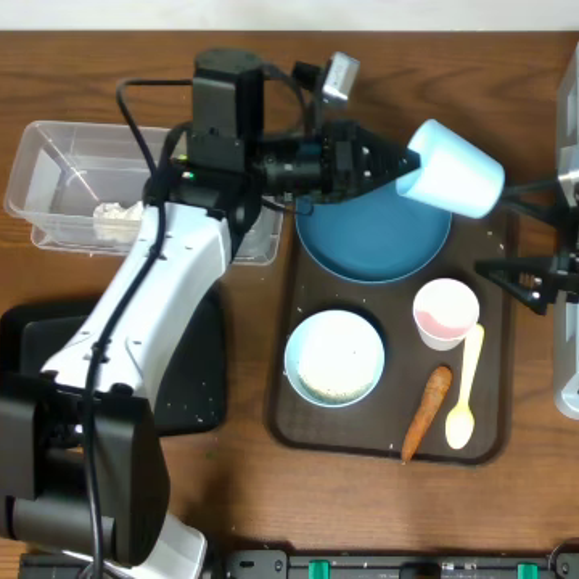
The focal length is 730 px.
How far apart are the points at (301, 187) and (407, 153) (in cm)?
11.1
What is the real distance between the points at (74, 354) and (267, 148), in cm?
27.0
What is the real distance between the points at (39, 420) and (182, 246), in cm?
15.3
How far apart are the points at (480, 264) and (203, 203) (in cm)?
25.7
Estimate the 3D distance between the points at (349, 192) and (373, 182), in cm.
2.7
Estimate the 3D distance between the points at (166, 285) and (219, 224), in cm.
7.5
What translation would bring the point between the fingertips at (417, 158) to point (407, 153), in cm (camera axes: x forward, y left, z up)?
-1.0, 1.0, 0.3
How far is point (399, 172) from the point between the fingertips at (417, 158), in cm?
2.7
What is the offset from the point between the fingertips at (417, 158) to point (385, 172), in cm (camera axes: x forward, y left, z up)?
-2.1, 3.2, -1.7
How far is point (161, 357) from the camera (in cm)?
50.5
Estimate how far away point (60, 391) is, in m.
0.448
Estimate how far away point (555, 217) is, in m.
0.747
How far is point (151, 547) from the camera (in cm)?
49.4
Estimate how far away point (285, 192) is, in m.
0.677
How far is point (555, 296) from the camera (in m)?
0.654
